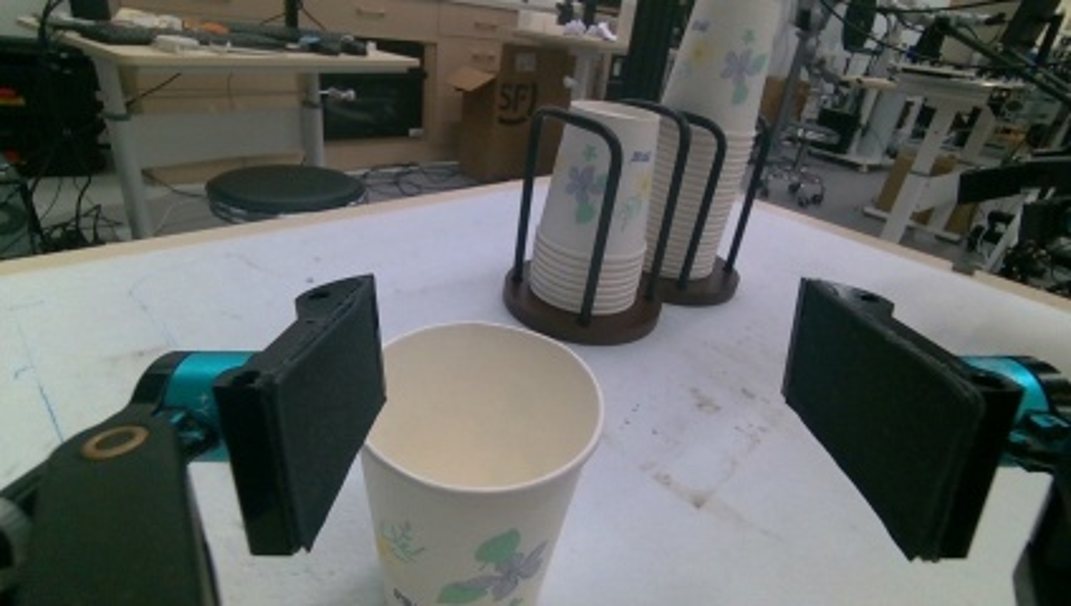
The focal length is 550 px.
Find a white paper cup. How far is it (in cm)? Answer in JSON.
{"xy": [481, 443], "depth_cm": 18.7}
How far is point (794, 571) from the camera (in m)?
0.20
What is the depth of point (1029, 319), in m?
0.47
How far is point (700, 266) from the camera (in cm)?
40.4
